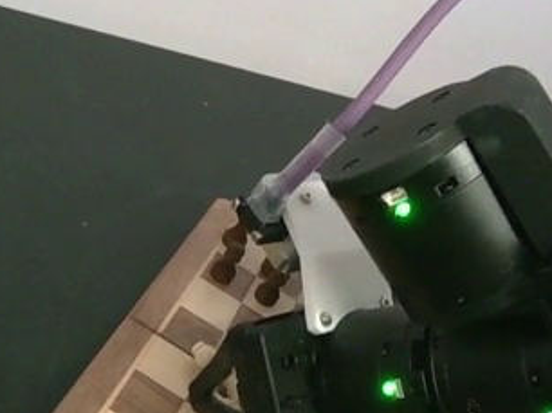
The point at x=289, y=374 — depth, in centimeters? It's roughly 27.7 cm from the lens.
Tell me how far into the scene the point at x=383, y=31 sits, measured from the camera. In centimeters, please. 77.0 cm from the camera.
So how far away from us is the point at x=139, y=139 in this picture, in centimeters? Around 55.5 cm.
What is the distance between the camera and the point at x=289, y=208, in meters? Approximately 0.306 m.
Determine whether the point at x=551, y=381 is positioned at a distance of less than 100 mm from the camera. no
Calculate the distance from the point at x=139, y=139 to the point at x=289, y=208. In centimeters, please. Estimated: 27.9 cm.
